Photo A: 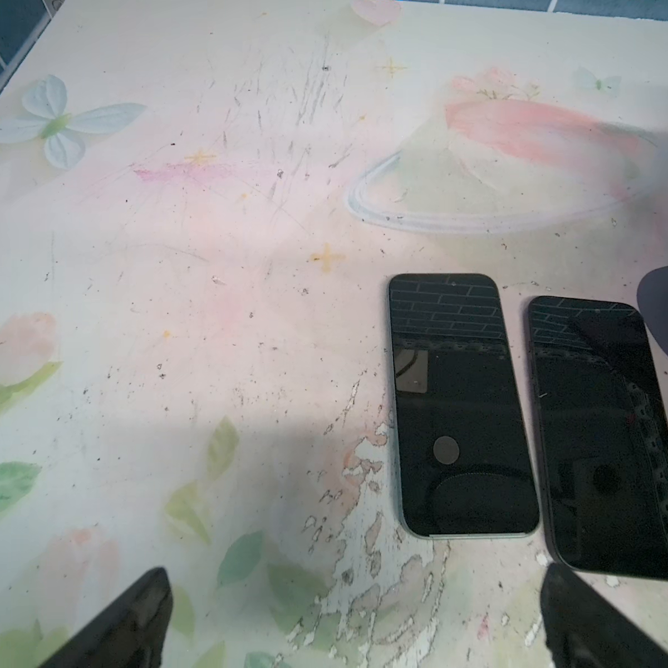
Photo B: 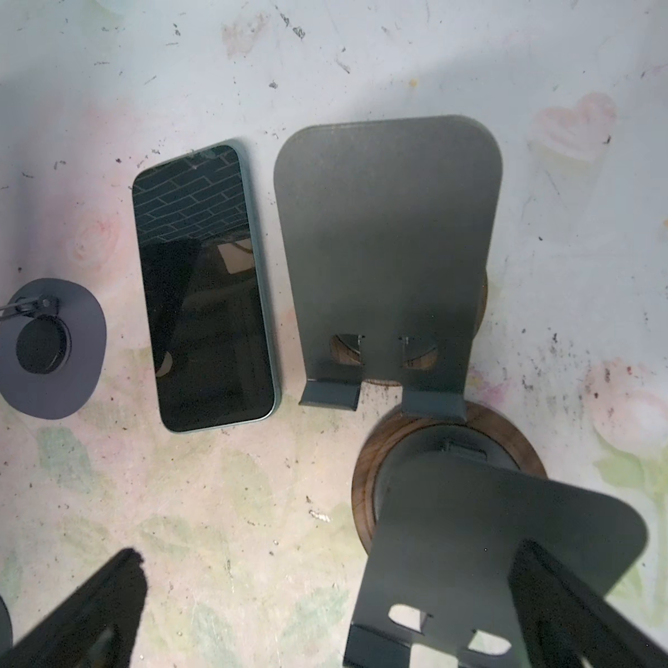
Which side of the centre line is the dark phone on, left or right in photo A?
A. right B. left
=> A.
